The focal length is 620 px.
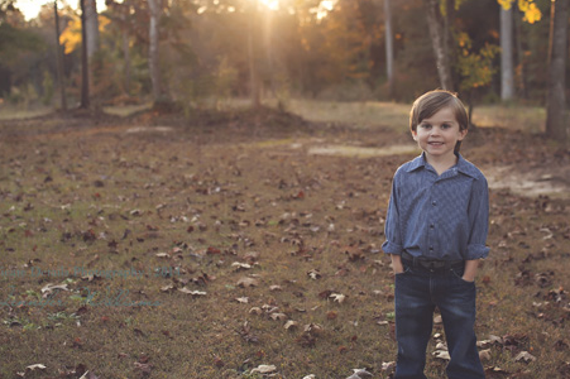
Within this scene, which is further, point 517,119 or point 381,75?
point 381,75

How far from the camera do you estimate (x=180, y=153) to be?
14970 mm

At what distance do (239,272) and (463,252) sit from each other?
333cm

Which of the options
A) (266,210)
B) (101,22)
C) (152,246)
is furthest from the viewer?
(101,22)

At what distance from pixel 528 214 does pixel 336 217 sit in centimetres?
286

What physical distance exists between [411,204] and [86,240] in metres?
4.72

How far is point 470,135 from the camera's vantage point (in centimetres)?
1743

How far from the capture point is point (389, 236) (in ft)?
11.9

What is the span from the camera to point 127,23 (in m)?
24.8

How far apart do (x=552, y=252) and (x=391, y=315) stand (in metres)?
2.94

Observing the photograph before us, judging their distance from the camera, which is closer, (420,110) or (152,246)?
(420,110)

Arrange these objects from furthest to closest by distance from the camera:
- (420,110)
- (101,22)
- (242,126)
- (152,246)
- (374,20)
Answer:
(374,20) > (101,22) > (242,126) > (152,246) > (420,110)

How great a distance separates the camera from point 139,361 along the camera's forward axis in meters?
4.46

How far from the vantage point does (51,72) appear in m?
60.3

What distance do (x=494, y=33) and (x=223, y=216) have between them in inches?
1307

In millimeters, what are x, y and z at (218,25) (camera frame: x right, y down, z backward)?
(-5095, -12451, -46569)

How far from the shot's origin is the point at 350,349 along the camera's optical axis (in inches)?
188

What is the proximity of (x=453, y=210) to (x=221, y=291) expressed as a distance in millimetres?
2979

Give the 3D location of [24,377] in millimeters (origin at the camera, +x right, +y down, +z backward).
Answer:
(-1711, 1229, -4179)

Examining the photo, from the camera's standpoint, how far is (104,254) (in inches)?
264

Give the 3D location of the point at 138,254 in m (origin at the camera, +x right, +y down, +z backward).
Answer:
(-1.58, 0.70, -6.76)

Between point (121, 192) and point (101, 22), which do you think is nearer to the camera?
point (121, 192)

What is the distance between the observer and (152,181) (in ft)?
36.3
